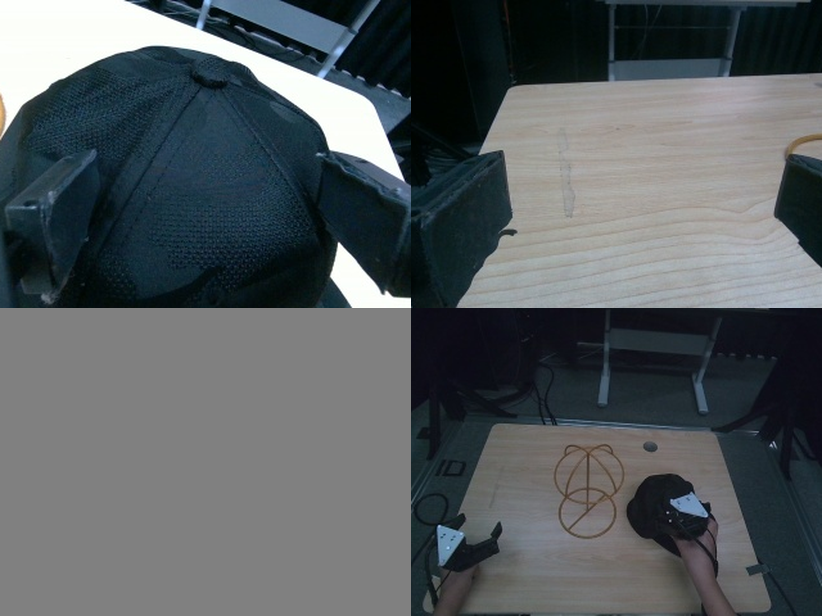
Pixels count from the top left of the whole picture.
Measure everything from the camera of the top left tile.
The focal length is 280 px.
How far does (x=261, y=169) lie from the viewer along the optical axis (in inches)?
3.73

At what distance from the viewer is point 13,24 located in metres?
0.290

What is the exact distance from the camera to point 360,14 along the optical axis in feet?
4.648

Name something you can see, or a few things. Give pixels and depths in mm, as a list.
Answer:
- cap (185, 159): 91 mm

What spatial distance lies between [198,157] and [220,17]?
2.180m

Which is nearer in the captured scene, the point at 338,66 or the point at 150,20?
the point at 150,20

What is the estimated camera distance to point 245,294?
0.081 metres

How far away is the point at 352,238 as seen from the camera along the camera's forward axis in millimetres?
81

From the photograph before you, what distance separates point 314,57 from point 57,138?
2257 millimetres

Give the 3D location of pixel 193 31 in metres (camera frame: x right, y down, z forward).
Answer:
(-0.019, -0.184, 0.418)

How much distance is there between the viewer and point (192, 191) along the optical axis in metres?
0.087

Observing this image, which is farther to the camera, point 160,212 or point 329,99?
point 329,99

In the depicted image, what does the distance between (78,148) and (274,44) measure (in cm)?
222.1

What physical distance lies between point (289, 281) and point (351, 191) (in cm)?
3.2

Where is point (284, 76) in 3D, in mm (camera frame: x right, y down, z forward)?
(113, -112, 413)

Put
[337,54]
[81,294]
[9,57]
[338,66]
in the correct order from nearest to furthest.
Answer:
1. [81,294]
2. [9,57]
3. [337,54]
4. [338,66]

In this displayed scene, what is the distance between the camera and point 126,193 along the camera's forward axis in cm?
8.4

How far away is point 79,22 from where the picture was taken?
13.24 inches
